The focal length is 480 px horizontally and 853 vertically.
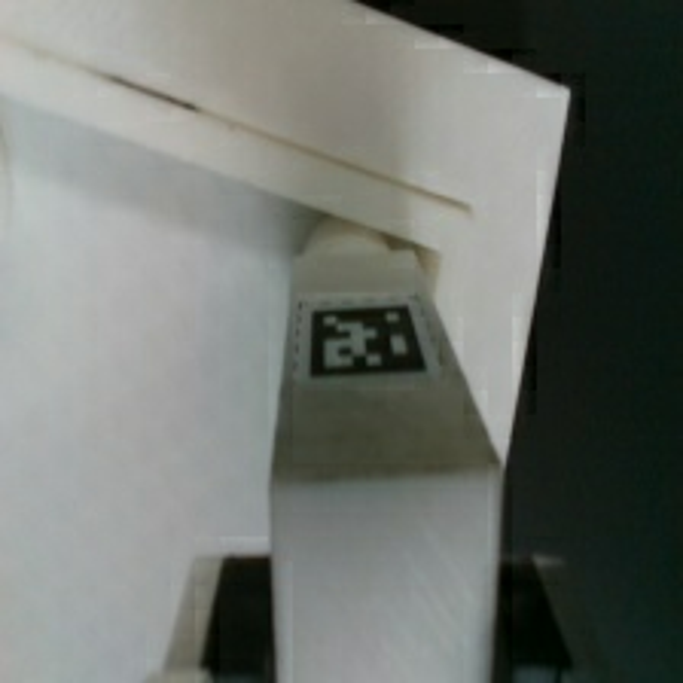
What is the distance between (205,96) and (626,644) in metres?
0.185

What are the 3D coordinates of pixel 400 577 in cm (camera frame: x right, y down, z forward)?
(0.7, 1.8, 6.2)

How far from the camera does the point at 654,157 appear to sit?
150 mm

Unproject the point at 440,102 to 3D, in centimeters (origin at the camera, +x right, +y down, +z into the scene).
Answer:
(2.3, -3.1, 11.5)

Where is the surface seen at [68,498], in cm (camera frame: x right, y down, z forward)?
(-8.9, 2.9, 15.5)

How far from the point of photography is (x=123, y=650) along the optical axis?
167 millimetres

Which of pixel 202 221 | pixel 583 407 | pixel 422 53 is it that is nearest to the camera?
pixel 422 53

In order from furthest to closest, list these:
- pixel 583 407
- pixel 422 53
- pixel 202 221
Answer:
pixel 583 407 → pixel 202 221 → pixel 422 53

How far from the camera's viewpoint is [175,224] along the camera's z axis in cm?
14.2

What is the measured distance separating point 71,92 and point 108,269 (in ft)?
0.129

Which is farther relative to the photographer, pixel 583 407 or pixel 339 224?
pixel 583 407

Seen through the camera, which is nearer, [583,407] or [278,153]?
[278,153]

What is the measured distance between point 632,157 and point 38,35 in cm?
16.3

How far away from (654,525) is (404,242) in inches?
4.76

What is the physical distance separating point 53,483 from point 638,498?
199 millimetres

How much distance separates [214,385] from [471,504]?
0.351 feet

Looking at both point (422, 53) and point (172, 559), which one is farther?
point (172, 559)

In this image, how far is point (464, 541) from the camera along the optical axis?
62 millimetres

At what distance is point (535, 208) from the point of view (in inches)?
4.78

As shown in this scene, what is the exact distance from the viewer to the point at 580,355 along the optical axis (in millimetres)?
160

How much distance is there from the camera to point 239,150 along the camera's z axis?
11.4 centimetres

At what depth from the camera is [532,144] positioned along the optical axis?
0.119m

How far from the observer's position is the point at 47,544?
158 mm
